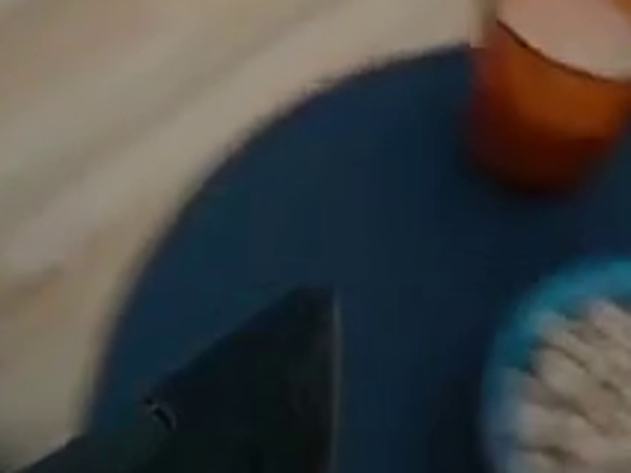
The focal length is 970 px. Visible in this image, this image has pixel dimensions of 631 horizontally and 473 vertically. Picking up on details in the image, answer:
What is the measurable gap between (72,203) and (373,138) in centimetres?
13.3

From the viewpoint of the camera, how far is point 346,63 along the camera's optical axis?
459 mm

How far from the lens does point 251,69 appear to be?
45.4cm

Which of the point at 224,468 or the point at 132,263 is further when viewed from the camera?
the point at 132,263

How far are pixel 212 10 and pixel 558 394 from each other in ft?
0.816

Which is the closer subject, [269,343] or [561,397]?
[269,343]

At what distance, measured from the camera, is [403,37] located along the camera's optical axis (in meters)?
0.467

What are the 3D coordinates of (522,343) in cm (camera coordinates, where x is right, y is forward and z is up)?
(7.5, 34.6, -3.9)

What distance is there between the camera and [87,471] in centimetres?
6.6

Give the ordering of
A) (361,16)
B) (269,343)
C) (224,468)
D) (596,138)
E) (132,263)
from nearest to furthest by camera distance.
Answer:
(224,468) < (269,343) < (596,138) < (132,263) < (361,16)

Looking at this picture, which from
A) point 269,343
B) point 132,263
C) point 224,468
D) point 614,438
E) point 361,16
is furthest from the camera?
point 361,16

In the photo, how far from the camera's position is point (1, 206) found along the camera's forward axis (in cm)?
42.0

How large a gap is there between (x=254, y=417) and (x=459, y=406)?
328mm

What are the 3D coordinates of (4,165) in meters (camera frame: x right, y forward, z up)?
(-0.131, 0.428, 0.031)

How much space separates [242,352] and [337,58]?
1.265ft

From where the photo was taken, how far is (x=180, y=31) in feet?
1.515

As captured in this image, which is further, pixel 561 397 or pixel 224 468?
pixel 561 397

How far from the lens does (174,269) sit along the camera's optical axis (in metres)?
0.411

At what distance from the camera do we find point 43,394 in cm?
38.9

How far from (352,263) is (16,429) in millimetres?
145

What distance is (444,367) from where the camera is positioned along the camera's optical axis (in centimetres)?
39.7

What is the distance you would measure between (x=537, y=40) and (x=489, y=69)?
0.099 feet

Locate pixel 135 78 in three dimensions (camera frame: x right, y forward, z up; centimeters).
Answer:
(-8.1, 45.0, 7.3)
